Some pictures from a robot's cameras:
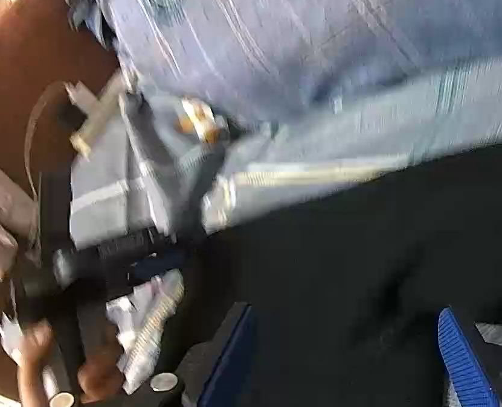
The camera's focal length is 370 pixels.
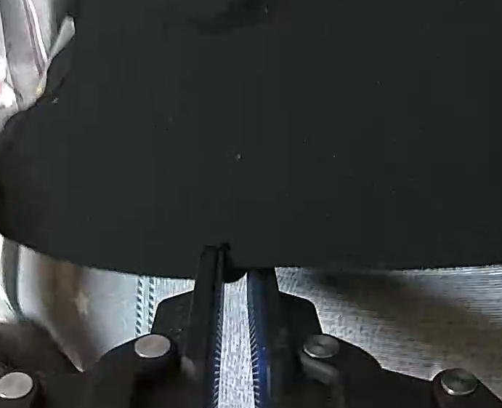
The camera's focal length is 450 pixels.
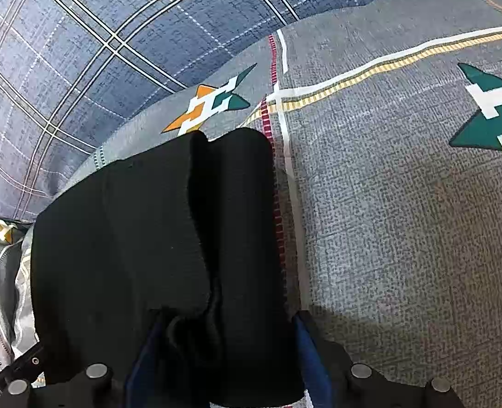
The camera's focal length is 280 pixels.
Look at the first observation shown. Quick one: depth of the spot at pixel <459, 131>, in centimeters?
It's 22.8 cm away.
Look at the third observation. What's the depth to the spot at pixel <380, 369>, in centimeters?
Looks like 9.3 cm.
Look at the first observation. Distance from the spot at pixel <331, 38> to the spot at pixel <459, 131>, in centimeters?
roughly 17.5 cm
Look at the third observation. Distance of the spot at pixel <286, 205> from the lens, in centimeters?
The depth is 14.9 cm.
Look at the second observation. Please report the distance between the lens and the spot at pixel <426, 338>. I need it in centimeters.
About 11.6 cm.
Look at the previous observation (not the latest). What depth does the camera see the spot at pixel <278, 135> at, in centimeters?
I'd estimate 14.6 cm.
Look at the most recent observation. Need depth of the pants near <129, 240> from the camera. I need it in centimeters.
14.3 cm from the camera.
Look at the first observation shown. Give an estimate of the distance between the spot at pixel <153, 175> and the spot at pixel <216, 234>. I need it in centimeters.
roughly 17.4 cm
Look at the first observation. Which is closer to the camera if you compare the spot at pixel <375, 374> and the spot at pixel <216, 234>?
It looks like the spot at pixel <375, 374> is nearer.
